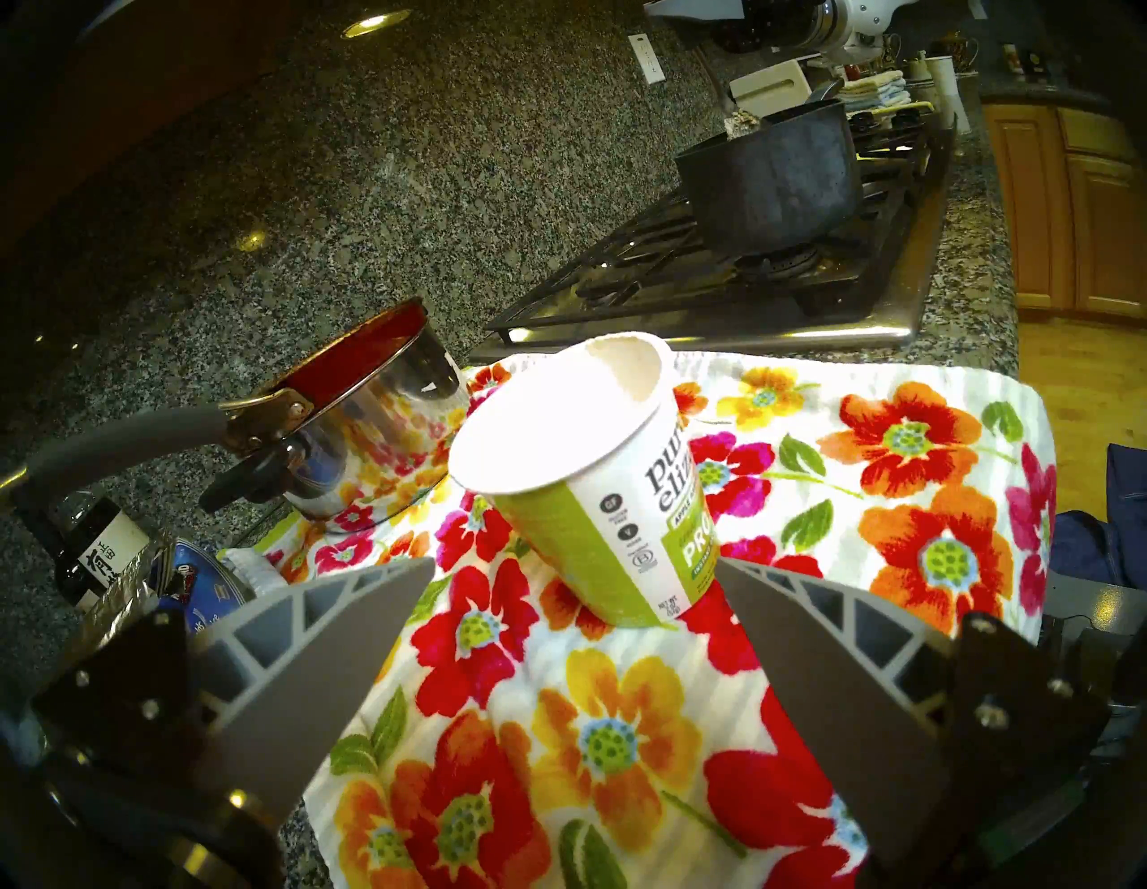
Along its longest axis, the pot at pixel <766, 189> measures 0.14 m.
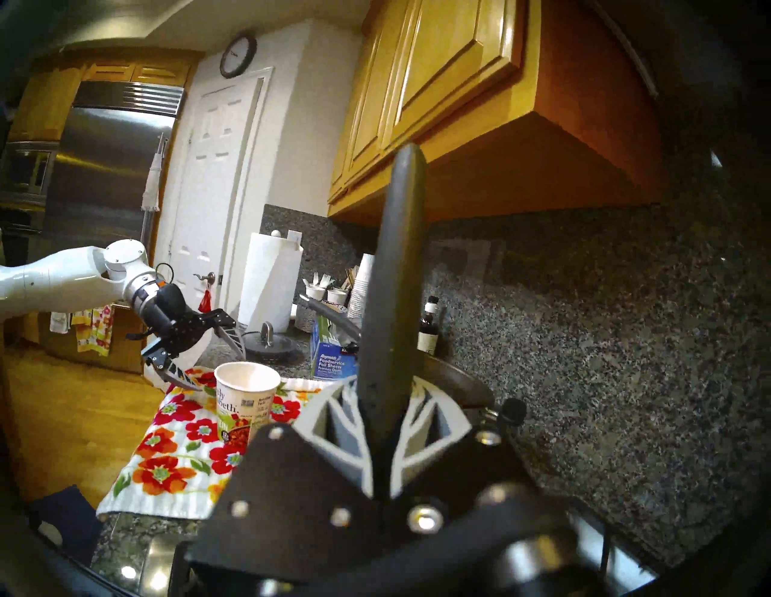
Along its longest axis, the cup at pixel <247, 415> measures 0.12 m.
